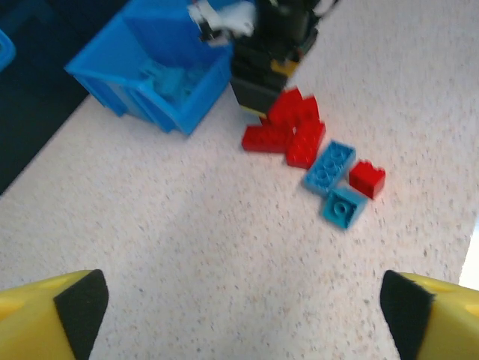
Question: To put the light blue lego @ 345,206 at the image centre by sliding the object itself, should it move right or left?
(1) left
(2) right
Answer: (1)

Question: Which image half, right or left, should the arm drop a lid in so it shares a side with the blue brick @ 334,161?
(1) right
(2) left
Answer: (1)

